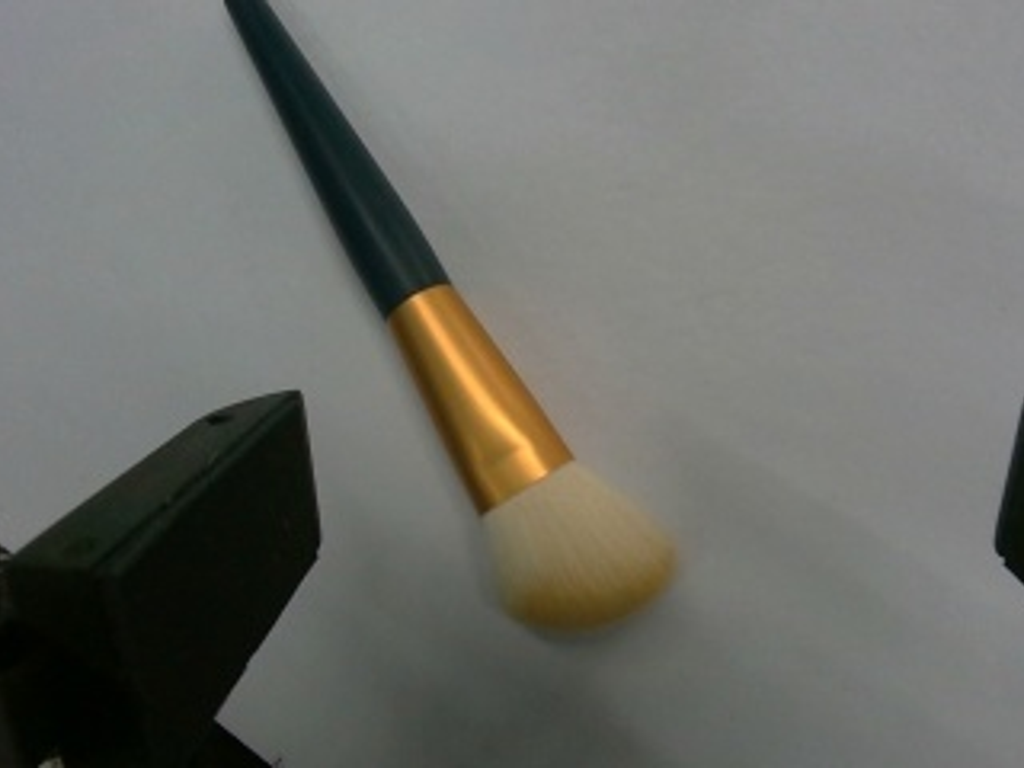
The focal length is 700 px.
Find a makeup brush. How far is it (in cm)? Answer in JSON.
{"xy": [580, 552], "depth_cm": 13.2}
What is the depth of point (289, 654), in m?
0.153
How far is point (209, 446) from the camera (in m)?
0.075
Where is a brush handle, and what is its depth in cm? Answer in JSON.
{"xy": [382, 241], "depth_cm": 14.9}
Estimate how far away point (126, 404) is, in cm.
16.3
